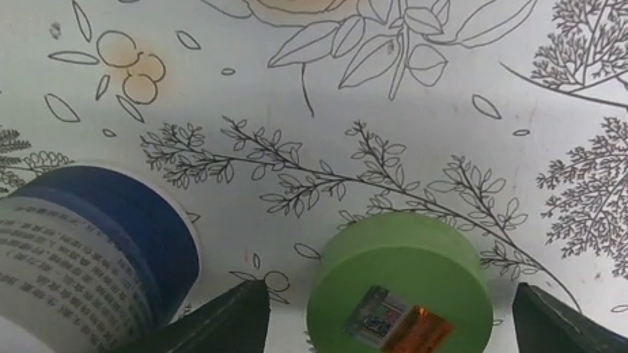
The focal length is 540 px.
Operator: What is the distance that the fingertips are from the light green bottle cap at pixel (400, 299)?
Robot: 14 millimetres
